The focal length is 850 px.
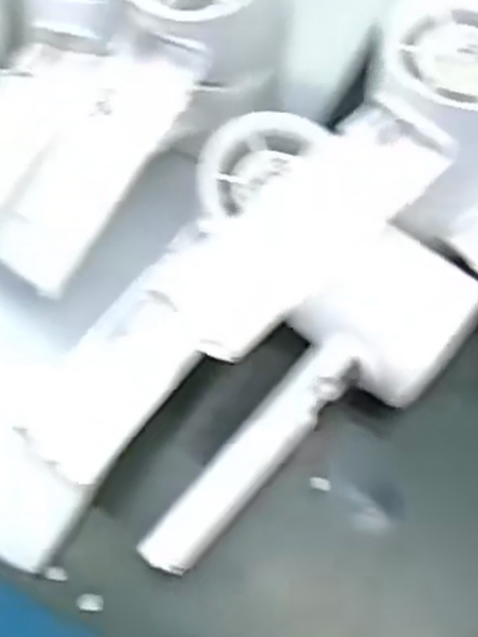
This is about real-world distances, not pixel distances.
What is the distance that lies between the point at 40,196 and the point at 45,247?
0.02 meters

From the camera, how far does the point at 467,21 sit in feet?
0.99

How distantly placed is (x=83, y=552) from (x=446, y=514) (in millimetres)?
144

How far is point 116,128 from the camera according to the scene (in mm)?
310

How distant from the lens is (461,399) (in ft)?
1.15

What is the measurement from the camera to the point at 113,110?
1.021 feet

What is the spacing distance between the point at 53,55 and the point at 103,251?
0.271ft

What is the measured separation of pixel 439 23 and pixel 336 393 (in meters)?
0.14

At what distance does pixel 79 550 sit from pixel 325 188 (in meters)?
0.17

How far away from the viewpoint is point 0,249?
31.1 centimetres

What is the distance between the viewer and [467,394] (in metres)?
0.35

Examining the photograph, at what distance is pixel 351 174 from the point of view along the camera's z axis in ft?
1.08

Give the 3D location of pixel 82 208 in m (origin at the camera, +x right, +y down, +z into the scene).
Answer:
(-0.057, -0.040, 0.307)

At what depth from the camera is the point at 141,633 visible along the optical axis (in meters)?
0.32

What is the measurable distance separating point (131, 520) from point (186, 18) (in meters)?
0.19

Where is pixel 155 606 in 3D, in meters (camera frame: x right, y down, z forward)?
(-0.032, 0.111, 0.326)

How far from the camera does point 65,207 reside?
30.8 cm

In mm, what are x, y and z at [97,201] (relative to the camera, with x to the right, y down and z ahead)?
(-51, -42, 308)
